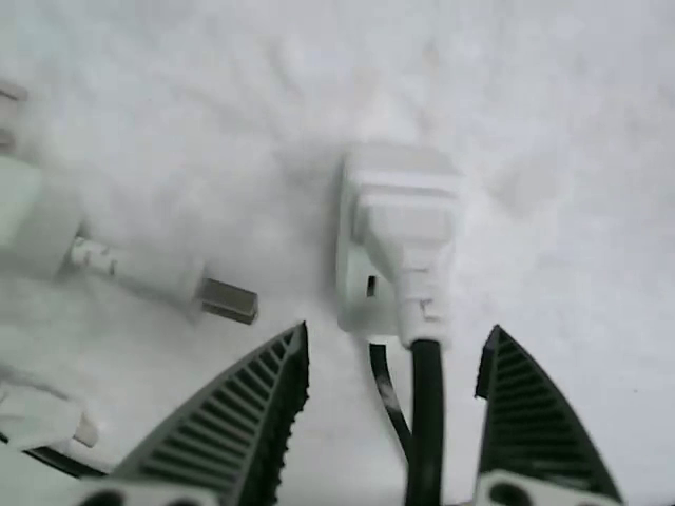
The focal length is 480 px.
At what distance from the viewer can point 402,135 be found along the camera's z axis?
0.400ft

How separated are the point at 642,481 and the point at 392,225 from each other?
0.186 m

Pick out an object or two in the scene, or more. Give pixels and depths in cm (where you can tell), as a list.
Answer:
- black cord (425, 423)
- white socket block (353, 296): 13.1 cm

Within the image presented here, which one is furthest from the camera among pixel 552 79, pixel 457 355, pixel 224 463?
pixel 457 355

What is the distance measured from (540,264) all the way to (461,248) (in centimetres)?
2.6

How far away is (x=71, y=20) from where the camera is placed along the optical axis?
0.351ft

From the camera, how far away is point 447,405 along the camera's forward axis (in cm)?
17.6

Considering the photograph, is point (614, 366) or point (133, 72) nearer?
point (133, 72)

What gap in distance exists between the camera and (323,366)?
0.165m

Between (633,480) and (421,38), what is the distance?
0.208 m

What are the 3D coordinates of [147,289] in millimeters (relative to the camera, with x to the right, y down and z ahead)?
(-48, 11, 128)

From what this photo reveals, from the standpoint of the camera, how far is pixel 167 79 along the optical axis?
0.113 m

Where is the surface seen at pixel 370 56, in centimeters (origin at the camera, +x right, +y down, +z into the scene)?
(1.0, -4.5, 11.2)

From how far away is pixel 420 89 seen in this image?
11.6 cm

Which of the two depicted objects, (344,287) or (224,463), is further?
(344,287)

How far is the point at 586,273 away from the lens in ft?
0.484

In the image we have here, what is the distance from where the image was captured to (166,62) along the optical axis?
0.111m

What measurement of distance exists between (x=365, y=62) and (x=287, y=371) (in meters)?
0.074
